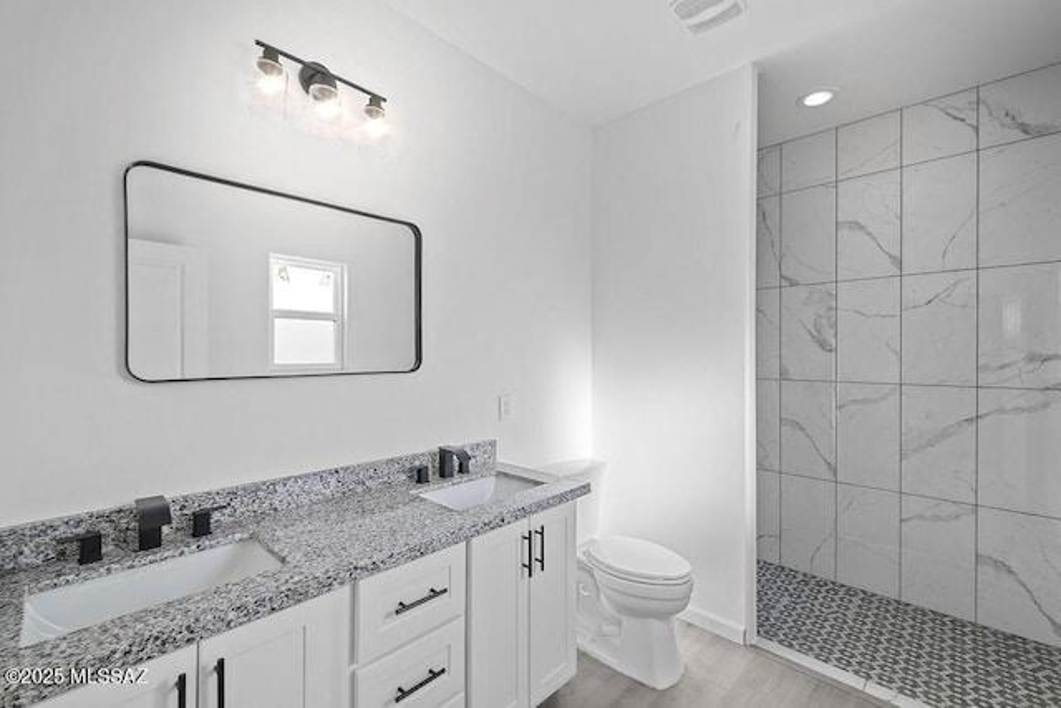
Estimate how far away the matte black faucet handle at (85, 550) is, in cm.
120.7
